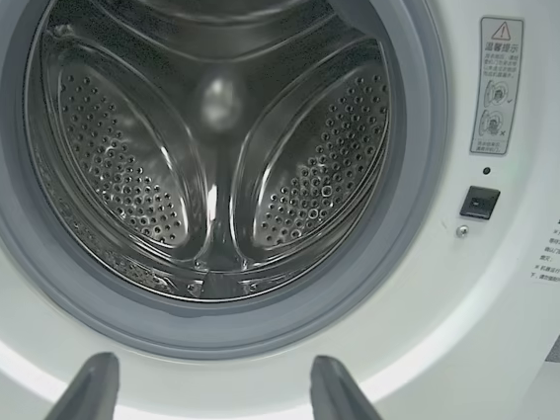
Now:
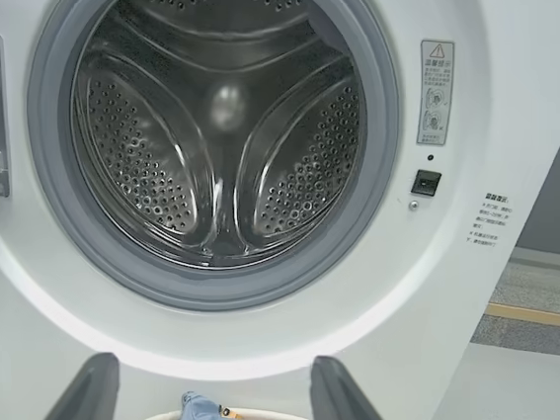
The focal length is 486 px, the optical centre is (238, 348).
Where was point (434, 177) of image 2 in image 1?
[489, 195]
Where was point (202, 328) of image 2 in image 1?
[195, 380]
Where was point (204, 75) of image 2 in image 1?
[194, 66]
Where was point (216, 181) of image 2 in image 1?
[210, 187]
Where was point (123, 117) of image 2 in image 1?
[101, 115]
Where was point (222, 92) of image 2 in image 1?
[215, 85]
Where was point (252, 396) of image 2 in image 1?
out of view
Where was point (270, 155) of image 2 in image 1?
[271, 157]
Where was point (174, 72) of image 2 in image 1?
[158, 63]
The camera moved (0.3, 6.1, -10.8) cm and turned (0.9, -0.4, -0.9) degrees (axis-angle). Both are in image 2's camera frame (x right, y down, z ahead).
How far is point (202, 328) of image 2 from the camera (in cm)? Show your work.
In image 1: (195, 380)
Lens distortion: small
Without the rotation = (195, 380) rotated by (-0.9, 0.4, 0.9) degrees = (198, 387)
Parallax in y = 387 - 328 = 59 px
Pixels from centre = 387 - 348 = 39 px
Depth = (focal length * move down - pixels from centre * move ahead) / parallax = (486 * 6.1 - 39 * (-10.8)) / 59 = (2964.6 - (-421.2)) / 59 = 3385.8 / 59 = 57.4 cm
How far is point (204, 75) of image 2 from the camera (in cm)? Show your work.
In image 1: (194, 66)
Lens distortion: small
Without the rotation = (194, 66) rotated by (-0.9, 0.4, 0.9) degrees = (202, 76)
Parallax in x = 202 - 204 = -2 px, too small to triangulate
Depth by eye ≈ 79.6 cm
